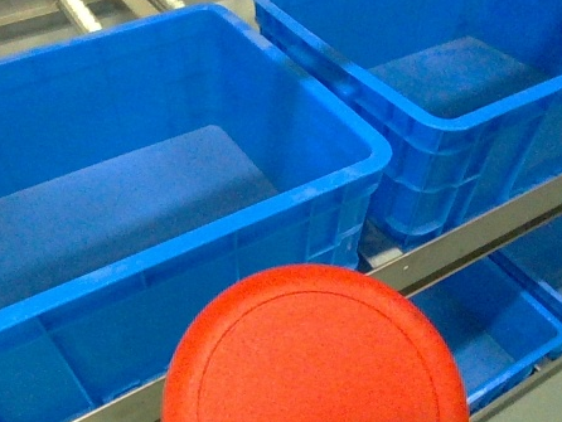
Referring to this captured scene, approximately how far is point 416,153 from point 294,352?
414 mm

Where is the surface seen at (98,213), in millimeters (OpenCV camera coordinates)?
(-205, 3, 564)

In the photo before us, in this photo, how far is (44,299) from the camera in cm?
30.1

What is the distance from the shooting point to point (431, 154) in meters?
0.443

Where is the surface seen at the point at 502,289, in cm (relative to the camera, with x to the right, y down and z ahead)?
(42.3, 15.1, 98.9)

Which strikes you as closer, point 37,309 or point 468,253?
point 37,309

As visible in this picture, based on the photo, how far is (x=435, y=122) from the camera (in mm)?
427

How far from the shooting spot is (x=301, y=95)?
0.474 meters

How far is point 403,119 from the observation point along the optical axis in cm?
44.6

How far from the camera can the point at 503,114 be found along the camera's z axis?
432mm

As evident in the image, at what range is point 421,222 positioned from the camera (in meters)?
0.518

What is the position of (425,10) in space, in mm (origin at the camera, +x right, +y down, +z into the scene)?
(205, -286, 761)

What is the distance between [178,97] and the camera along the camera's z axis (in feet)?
2.038

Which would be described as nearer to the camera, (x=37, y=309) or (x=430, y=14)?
(x=37, y=309)

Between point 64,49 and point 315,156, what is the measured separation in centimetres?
27.7

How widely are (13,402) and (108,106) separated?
1.143ft

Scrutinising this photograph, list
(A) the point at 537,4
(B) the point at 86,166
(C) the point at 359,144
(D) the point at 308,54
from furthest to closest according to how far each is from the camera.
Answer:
(A) the point at 537,4, (B) the point at 86,166, (D) the point at 308,54, (C) the point at 359,144

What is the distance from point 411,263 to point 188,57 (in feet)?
1.120

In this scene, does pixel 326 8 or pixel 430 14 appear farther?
pixel 430 14

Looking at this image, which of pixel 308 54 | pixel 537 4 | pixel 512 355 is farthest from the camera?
pixel 512 355

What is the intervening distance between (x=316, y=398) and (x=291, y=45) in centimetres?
52.7

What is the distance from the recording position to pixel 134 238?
1.781 feet

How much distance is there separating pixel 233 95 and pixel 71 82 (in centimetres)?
18.0
